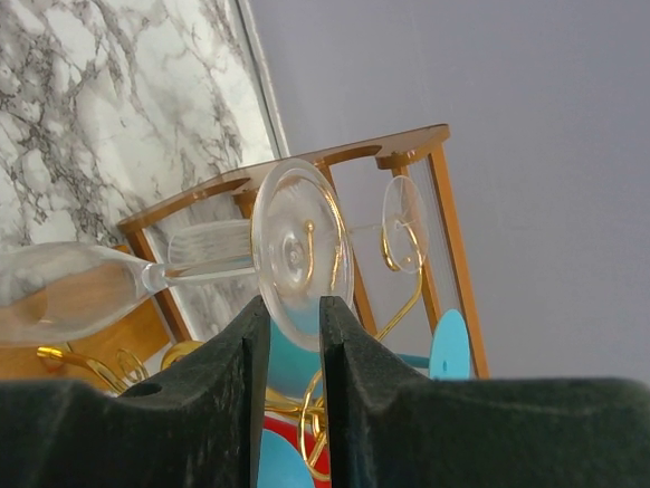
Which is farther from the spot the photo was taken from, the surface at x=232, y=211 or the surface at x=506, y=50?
The surface at x=232, y=211.
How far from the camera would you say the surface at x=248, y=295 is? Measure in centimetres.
61.5 centimetres.
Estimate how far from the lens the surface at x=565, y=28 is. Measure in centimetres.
47.1 centimetres.
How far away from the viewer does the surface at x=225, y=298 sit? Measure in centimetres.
58.0 centimetres.
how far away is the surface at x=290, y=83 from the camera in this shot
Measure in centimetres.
66.7 centimetres.
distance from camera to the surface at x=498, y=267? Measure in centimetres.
60.6 centimetres.
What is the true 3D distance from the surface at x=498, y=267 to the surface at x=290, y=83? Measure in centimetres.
40.5 centimetres.
